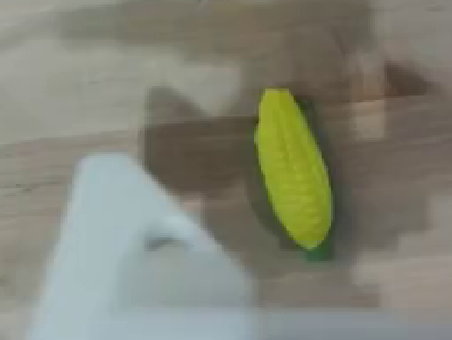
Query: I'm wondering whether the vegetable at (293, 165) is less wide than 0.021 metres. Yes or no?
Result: no
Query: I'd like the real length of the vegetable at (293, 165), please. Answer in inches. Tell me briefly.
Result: The object referred to as the vegetable at (293, 165) is roughly 3.7 inches long.
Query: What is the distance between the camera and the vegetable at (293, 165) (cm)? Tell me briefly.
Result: The vegetable at (293, 165) sits 32.6 centimetres from the camera.
